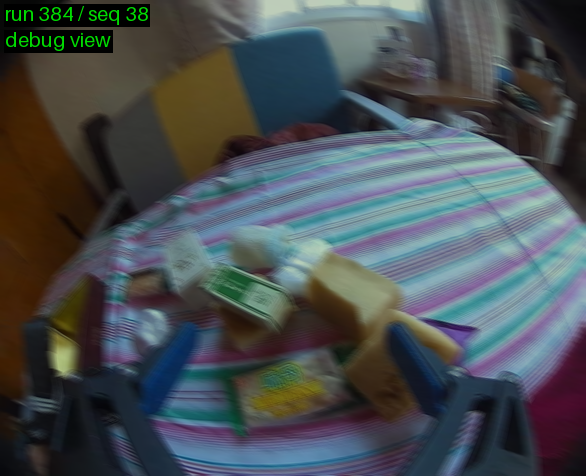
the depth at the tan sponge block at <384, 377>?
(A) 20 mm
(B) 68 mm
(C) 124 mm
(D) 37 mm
C

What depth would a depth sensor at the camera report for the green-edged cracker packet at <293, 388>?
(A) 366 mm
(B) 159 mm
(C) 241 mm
B

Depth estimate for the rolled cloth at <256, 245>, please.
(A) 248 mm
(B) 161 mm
A

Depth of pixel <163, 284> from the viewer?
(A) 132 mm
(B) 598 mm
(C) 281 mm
C

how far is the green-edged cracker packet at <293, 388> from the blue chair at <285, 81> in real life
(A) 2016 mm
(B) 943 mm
B

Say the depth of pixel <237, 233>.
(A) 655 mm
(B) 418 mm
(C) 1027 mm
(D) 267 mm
D

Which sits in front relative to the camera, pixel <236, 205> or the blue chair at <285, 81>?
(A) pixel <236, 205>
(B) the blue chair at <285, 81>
A

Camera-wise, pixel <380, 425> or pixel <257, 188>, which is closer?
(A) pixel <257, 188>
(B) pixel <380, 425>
B

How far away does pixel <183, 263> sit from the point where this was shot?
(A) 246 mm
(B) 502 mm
A

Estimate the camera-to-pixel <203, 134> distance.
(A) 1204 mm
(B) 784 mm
B

